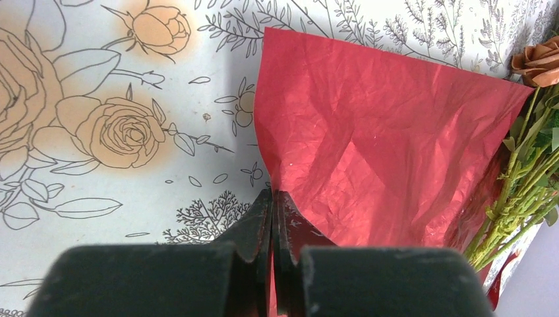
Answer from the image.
Input: Identify whether the paper at <383, 128> is left or right of the gripper in the image. Reply in plain English.
Output: Right.
Input: Along the viewing direction, how far away is the paper at <383, 128>? Reply in plain English.
Output: Roughly 18.7 cm from the viewpoint.
